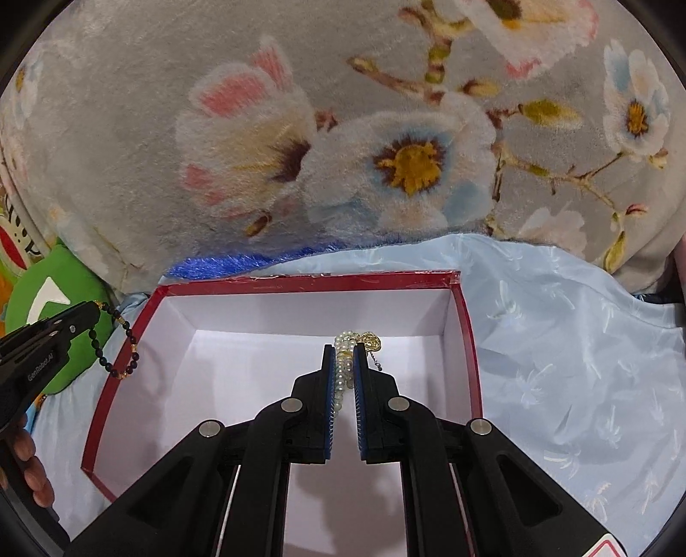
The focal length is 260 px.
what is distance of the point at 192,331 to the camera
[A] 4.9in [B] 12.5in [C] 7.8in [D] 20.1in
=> B
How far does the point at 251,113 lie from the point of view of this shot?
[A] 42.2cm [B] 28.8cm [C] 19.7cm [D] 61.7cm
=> C
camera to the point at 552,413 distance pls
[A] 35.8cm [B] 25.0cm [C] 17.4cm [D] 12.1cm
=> C
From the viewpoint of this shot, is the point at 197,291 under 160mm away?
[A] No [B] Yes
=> A
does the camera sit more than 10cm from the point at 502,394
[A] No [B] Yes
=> B
